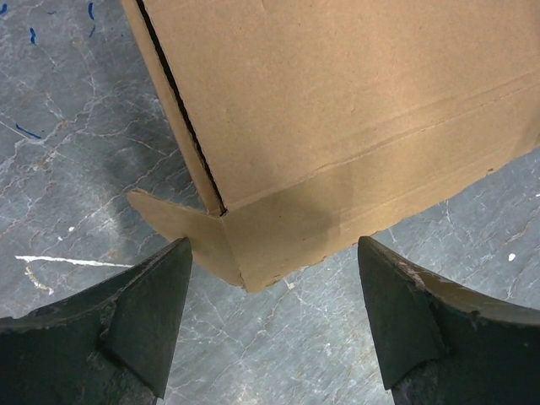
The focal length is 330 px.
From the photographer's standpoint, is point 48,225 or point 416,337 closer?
point 416,337

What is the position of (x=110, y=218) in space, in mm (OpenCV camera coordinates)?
(-86, 8, 170)

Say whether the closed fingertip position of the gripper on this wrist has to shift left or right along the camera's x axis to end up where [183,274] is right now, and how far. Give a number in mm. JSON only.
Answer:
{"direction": "left", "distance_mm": 35}

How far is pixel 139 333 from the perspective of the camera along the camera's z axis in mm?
93

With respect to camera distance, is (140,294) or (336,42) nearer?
(140,294)

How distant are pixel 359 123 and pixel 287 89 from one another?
0.033m

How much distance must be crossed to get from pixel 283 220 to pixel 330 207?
23 millimetres

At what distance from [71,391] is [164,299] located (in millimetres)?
47

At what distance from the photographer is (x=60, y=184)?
160 mm

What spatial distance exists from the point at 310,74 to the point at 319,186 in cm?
4.3

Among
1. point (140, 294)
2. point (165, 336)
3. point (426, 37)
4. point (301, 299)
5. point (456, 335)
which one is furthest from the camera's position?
point (301, 299)

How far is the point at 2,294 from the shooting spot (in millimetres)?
162

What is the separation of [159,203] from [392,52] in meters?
0.120

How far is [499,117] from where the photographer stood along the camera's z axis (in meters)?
0.157

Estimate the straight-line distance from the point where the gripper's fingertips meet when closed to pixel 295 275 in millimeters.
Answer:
69

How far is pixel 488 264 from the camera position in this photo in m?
0.264

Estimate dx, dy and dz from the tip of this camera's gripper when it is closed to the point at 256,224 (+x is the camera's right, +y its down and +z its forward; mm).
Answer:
(-5, -10, -18)

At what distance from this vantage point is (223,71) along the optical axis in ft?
0.371

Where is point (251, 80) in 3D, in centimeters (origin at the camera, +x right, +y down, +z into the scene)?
(-0.8, -4.3, 11.7)

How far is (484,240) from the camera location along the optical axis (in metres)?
0.258

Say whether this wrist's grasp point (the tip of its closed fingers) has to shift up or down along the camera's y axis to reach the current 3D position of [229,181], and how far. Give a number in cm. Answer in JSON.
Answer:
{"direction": "up", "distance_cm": 2.7}

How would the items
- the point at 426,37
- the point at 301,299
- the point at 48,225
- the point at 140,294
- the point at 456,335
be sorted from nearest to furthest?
the point at 456,335
the point at 140,294
the point at 426,37
the point at 48,225
the point at 301,299

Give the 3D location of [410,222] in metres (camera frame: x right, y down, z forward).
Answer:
(0.095, 0.014, 0.232)

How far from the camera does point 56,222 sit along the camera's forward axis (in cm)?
16.3

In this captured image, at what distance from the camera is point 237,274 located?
145 millimetres

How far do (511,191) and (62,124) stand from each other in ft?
1.010

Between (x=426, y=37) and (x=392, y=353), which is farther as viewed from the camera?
(x=426, y=37)
